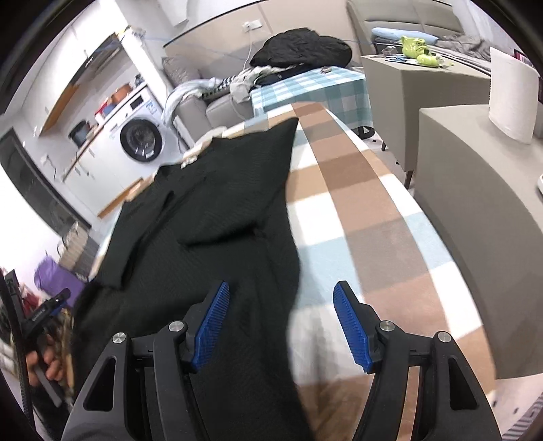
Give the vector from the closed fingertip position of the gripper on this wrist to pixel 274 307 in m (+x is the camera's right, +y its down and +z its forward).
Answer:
(-0.005, 0.026, 0.041)

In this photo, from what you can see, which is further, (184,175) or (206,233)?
(184,175)

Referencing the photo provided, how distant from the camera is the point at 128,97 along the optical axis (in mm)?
1235

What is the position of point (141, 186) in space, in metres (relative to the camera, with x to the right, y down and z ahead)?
(-0.446, -0.155, 0.556)

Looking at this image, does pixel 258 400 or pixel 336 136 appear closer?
pixel 258 400

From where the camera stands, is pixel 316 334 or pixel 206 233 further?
pixel 206 233

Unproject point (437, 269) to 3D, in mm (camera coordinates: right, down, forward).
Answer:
(144, 32, 147)

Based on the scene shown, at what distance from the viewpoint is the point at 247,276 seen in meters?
0.201

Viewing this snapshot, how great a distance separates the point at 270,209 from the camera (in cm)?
24.0

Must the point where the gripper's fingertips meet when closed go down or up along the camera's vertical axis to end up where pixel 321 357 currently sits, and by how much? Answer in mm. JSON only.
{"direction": "down", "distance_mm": 66}

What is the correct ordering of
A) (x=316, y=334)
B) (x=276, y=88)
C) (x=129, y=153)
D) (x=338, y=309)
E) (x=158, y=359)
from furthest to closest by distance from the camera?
(x=129, y=153)
(x=276, y=88)
(x=316, y=334)
(x=338, y=309)
(x=158, y=359)

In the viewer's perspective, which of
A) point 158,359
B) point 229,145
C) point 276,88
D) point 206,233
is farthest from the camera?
point 276,88

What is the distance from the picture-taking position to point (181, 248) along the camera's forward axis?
27.1 cm

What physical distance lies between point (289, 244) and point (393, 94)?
64.9 centimetres

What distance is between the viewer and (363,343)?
68 millimetres

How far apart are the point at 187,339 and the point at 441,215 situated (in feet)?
1.215

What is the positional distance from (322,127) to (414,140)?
1.404 feet

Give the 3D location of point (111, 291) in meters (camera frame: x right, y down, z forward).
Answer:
(-0.312, 0.106, 0.283)

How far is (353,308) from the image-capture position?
8.8cm

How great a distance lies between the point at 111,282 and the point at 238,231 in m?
0.284

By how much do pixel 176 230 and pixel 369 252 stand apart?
274 mm

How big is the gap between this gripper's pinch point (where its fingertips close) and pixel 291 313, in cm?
6.4

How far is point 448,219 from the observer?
0.820 feet

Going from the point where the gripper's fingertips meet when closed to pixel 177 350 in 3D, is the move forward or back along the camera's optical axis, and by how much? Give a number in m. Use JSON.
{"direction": "back", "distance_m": 0.067}

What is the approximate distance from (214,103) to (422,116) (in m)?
1.668

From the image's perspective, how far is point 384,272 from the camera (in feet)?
0.554

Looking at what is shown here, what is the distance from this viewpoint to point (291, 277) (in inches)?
7.34
